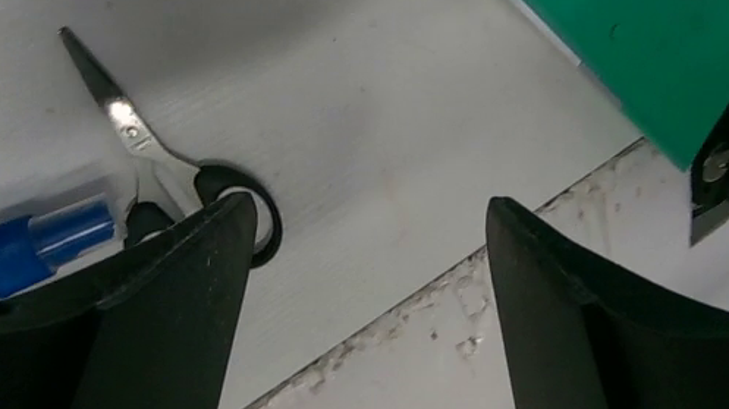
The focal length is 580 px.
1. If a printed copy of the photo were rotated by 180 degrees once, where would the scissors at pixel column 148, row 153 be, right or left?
right
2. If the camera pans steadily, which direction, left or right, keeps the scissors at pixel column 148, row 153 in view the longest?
left
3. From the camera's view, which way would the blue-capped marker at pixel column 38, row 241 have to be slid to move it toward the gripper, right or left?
right
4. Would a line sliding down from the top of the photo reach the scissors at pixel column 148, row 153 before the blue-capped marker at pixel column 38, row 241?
yes
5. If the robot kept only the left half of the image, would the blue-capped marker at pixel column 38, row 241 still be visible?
yes
